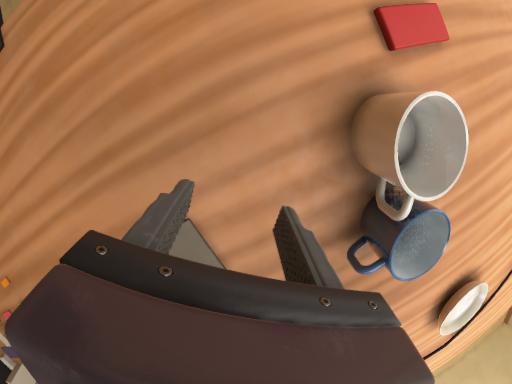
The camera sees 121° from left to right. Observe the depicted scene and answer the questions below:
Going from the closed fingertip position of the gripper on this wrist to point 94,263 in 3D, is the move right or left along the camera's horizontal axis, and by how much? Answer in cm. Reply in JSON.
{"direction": "left", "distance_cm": 2.8}

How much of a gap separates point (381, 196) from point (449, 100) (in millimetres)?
143

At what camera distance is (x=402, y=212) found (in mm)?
225

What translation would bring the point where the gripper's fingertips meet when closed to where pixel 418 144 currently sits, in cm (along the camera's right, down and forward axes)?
(23.4, -7.6, 8.6)

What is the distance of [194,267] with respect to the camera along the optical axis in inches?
2.73

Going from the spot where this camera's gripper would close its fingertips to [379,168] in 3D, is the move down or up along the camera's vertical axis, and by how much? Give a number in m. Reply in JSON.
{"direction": "up", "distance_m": 0.036}

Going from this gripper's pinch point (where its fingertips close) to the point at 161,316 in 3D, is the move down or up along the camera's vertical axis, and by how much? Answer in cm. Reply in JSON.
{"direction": "down", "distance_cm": 1.6}

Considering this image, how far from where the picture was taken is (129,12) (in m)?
0.209

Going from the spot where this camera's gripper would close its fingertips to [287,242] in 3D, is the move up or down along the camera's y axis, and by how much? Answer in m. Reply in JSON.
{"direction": "down", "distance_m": 0.020}

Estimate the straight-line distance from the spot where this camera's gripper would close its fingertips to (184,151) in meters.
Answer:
0.127

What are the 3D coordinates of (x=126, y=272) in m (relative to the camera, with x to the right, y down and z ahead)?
(-0.035, 0.022, 0.056)

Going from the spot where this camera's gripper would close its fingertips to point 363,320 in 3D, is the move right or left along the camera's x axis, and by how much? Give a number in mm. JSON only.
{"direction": "right", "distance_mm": 51}

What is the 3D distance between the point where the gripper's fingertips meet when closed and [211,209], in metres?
0.122

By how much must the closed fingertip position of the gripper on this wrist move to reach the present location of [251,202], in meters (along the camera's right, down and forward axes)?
(0.010, 0.001, 0.115)

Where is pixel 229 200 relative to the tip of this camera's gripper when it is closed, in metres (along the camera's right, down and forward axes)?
(-0.017, -0.001, 0.113)

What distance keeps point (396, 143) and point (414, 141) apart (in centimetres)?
13.9

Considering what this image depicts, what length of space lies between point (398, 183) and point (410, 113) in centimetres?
13.5

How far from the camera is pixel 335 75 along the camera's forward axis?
0.834ft

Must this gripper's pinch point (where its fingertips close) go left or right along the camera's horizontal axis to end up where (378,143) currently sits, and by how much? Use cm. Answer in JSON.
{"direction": "right", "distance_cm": 13.5}

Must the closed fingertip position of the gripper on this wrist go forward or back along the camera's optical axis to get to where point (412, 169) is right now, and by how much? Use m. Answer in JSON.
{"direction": "forward", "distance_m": 0.082}
